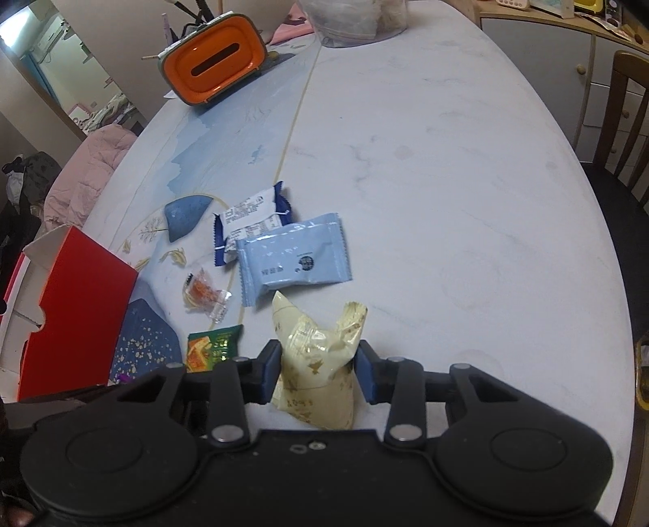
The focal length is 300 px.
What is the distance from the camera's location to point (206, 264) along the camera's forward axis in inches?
11.16

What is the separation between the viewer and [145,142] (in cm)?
54.6

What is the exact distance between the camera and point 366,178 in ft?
0.860

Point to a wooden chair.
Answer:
(625, 101)

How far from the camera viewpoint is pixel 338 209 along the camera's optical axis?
25.6 cm

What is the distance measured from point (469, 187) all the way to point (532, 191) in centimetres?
5.8

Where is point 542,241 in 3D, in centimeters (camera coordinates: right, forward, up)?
(16.6, 17.8, 2.5)

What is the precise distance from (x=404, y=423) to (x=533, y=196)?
22.9 cm

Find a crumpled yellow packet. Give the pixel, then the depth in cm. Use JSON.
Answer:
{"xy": [316, 361], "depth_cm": 12.7}

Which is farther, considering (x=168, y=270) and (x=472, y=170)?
(x=168, y=270)

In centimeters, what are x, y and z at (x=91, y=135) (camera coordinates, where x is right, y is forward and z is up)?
(-87.4, 82.7, 54.3)

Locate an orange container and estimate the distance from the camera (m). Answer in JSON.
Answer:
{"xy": [215, 64], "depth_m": 0.426}

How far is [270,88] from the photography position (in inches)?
17.17

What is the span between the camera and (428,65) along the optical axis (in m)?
0.329

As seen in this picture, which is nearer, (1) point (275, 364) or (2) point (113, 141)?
(1) point (275, 364)

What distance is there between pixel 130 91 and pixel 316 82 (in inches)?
42.57

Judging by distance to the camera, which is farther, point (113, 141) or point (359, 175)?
point (113, 141)

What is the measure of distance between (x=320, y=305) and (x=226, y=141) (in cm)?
30.6

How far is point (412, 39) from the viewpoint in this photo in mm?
387

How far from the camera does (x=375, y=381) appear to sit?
9.4 cm
